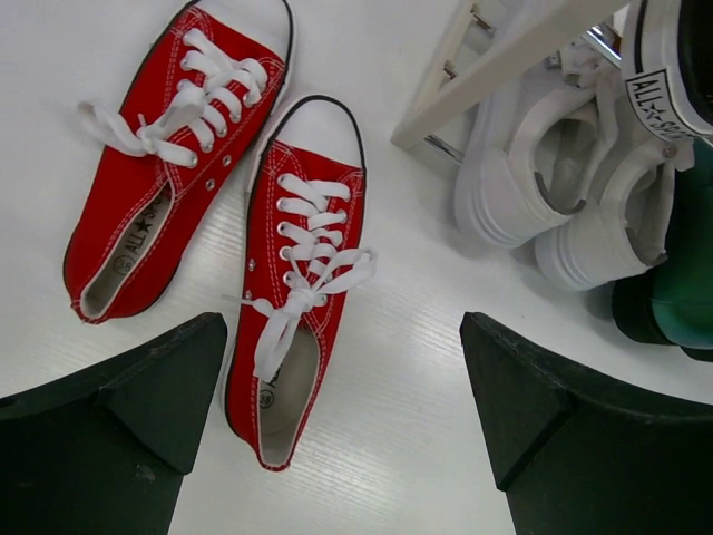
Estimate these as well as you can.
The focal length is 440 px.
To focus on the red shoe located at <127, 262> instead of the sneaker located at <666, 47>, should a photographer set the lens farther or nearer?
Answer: farther
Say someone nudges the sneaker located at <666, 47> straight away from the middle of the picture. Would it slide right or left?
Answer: right
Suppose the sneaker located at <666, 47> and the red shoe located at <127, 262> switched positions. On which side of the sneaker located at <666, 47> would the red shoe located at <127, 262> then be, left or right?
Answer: right
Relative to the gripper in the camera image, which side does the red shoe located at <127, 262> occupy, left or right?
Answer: left
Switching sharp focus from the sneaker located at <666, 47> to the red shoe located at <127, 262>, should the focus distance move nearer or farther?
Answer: farther
